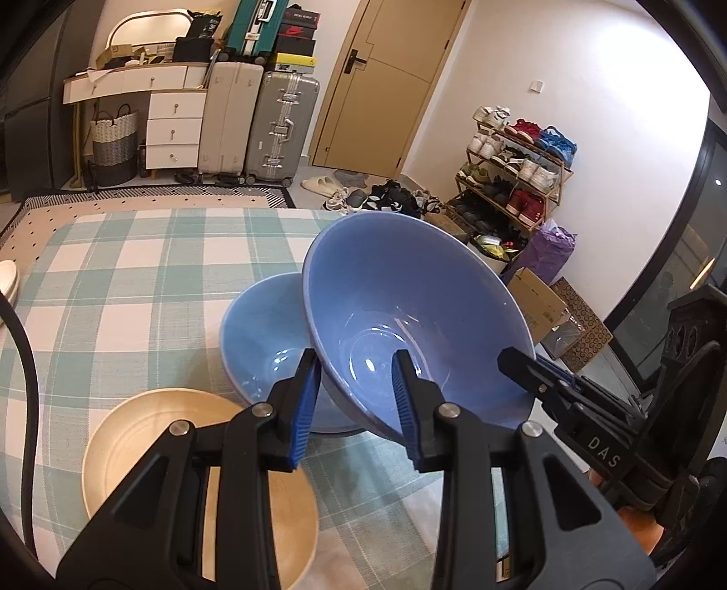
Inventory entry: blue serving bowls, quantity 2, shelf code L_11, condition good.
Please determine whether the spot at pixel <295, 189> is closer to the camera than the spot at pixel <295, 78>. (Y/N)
N
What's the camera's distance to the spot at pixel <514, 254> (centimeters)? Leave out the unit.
148
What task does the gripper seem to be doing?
Moving a blue bowl
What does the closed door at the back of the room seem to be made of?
Probably wood
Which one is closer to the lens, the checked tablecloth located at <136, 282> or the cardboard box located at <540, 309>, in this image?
checked tablecloth
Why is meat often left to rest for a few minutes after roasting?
Resting helps the meat keep more of its juices when it is cut.
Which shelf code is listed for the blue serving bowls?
The shelf code listed is L_11.
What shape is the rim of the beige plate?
The rim of the beige plate is round.
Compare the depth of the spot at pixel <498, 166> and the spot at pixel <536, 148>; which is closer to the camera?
spot at pixel <536, 148>
